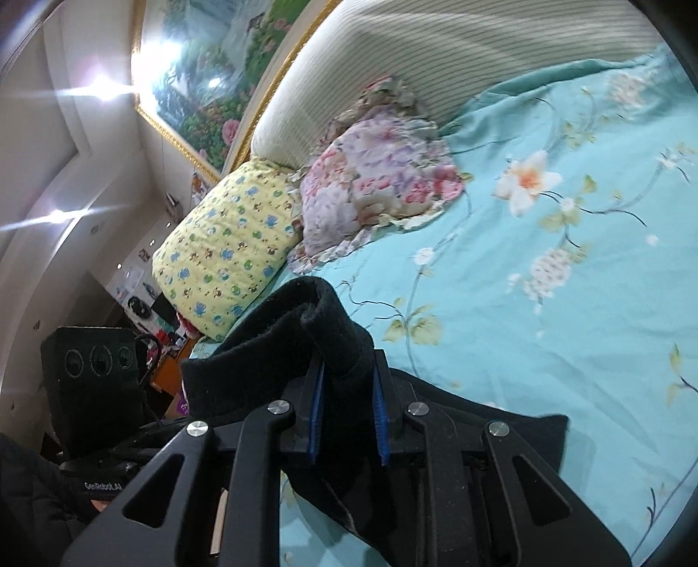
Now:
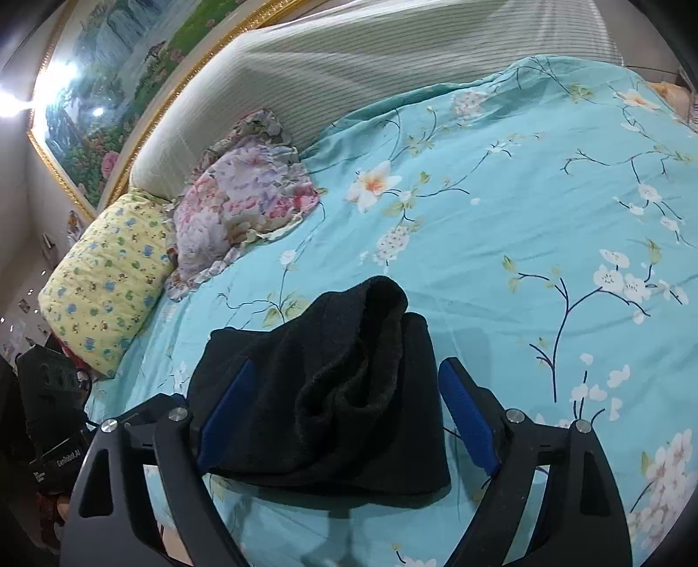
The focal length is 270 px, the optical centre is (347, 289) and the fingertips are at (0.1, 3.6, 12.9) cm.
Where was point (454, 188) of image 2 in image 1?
[627, 211]
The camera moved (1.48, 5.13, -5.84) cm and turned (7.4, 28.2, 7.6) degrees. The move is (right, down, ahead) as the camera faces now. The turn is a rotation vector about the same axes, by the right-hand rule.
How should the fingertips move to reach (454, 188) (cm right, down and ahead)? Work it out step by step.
Match in image 1: (627, 211)
Lens distortion: too large to triangulate
Depth ≈ 29.4 cm
Right of the camera ≈ 13.1 cm
Down from the camera ≈ -12.3 cm
From the fingertips = (right, down, depth) - fingertips = (13.1, -12.3, 29.4) - (0.1, 3.6, 12.9) = (13.0, -15.9, 16.5) cm
Between the fingers? no
